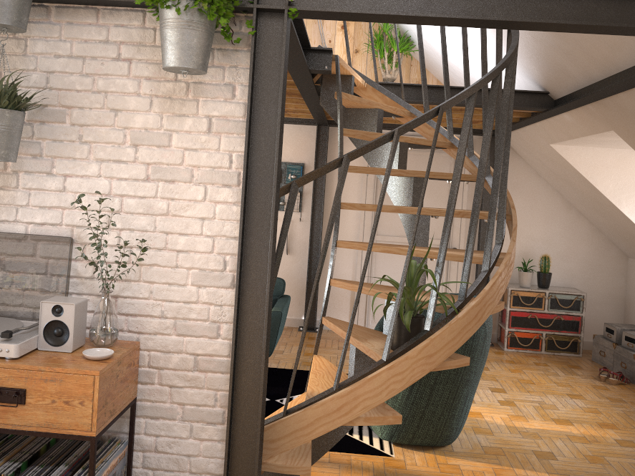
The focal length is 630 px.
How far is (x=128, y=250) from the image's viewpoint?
2.68 m

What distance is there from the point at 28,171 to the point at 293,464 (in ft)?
5.60

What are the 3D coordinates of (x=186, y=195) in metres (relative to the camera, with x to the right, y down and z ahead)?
(-0.55, -0.18, 2.64)

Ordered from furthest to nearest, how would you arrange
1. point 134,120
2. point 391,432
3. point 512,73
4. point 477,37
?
point 477,37 > point 391,432 > point 512,73 > point 134,120

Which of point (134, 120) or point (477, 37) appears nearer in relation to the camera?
point (134, 120)

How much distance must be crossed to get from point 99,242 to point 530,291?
585cm

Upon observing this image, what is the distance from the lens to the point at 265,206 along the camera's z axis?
2590 mm

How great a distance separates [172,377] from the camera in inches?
107

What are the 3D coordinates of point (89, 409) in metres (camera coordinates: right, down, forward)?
(-0.80, 0.60, 2.26)

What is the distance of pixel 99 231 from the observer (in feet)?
8.78

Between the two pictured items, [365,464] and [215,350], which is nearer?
[215,350]

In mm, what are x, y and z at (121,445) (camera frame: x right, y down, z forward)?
(-796, 839, 2632)

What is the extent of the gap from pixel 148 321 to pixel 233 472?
28.1 inches

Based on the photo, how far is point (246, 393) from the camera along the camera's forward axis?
2653 mm

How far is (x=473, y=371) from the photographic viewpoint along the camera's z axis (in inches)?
162

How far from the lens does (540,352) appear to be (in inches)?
274

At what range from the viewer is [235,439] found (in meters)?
2.67

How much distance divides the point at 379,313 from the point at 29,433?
17.8 feet

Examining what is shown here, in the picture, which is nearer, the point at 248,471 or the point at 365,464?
the point at 248,471

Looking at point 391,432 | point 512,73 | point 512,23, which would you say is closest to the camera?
point 512,23

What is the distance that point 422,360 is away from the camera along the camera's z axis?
2890 mm

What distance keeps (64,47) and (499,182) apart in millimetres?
2167

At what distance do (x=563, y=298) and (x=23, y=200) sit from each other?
5813mm
